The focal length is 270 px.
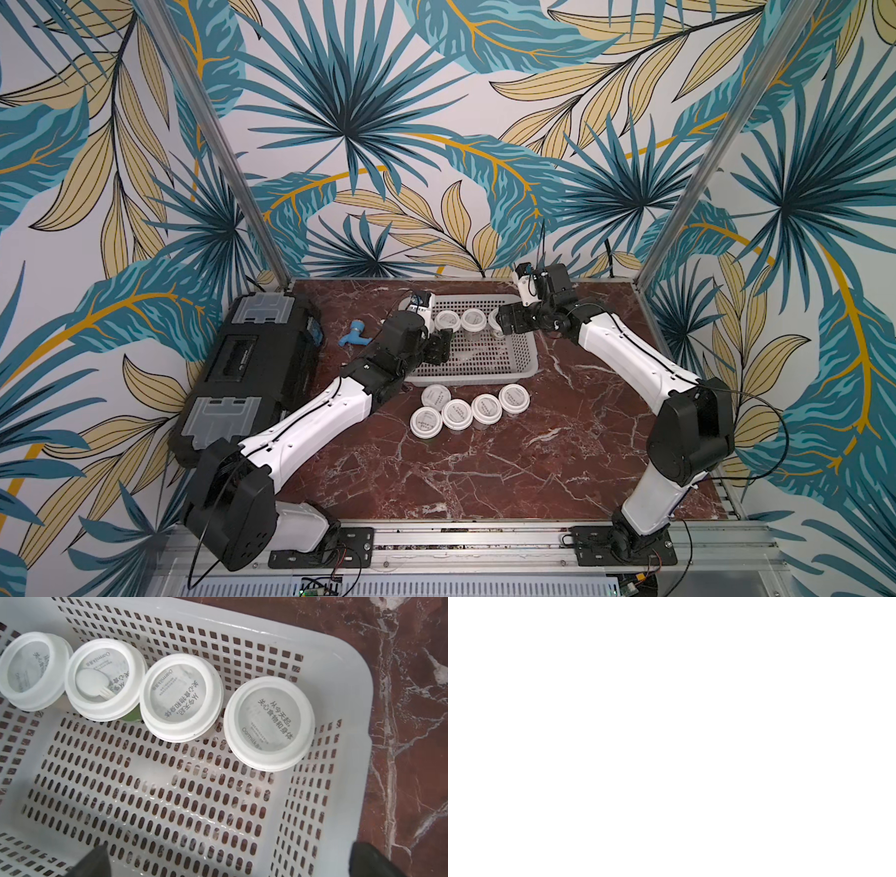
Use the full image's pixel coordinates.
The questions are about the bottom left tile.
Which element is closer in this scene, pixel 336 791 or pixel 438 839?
pixel 336 791

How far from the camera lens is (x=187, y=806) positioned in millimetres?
288

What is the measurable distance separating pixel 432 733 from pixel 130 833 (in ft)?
1.05

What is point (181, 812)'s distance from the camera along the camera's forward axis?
28.4 centimetres

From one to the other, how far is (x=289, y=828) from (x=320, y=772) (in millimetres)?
57

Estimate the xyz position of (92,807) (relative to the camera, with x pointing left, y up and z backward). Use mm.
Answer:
(141, -68, -300)

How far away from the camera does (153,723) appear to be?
0.22 meters

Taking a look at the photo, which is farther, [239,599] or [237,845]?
[239,599]

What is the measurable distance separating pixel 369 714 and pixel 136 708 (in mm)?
200

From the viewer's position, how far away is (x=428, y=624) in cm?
28.4

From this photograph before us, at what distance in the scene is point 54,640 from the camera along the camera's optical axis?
24.5 cm

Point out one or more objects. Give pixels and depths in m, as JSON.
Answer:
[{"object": "basket", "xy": [185, 608], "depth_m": 0.208}]

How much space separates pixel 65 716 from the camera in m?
0.32

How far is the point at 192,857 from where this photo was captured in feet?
0.90

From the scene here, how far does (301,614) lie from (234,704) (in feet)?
0.56

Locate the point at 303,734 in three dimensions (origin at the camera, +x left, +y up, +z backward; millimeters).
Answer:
(-61, 3, -205)

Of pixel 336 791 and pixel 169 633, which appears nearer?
pixel 336 791

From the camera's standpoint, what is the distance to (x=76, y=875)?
0.08 metres
